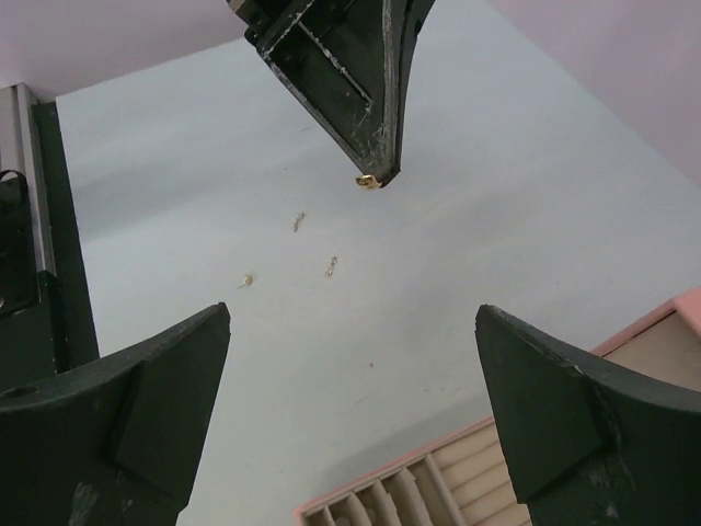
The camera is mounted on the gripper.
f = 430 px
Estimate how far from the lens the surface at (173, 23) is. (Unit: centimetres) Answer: 68.5 cm
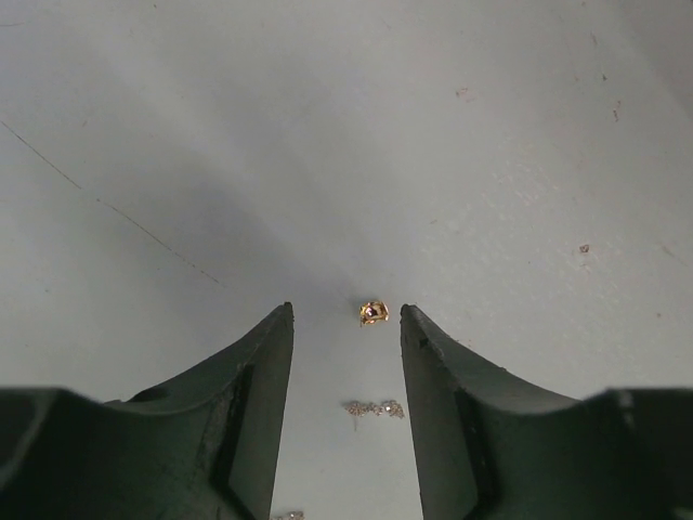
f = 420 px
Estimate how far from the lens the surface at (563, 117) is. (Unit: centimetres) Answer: 17.6 cm
